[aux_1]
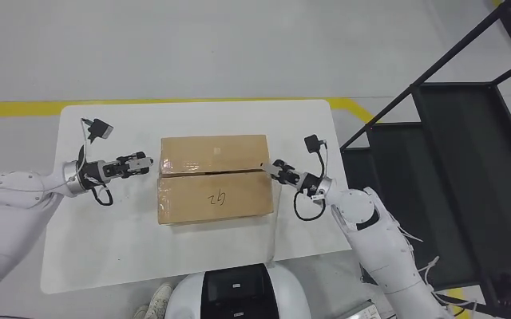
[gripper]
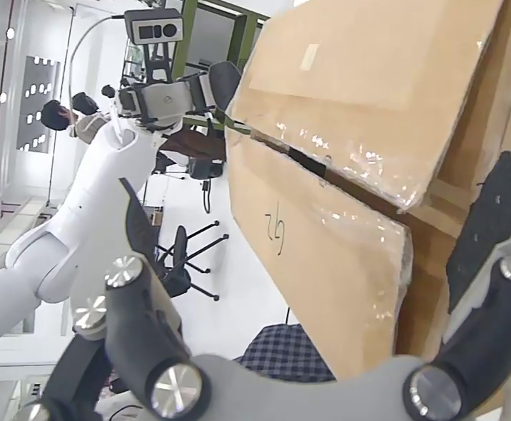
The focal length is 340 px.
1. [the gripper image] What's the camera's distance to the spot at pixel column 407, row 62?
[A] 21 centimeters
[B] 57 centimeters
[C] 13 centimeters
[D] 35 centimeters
[C]
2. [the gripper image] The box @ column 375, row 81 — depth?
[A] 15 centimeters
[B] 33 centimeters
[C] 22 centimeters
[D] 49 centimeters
[A]
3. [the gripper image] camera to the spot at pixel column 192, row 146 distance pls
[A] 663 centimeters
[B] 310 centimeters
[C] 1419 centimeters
[B]
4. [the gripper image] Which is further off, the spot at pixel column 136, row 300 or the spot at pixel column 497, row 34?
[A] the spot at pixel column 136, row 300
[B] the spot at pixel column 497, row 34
[B]
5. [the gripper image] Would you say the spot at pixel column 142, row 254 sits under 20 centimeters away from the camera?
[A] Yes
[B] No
[A]
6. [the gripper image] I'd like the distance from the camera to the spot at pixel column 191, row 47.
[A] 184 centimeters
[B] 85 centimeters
[A]
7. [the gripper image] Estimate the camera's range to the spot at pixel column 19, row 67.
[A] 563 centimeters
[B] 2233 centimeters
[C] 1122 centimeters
[A]
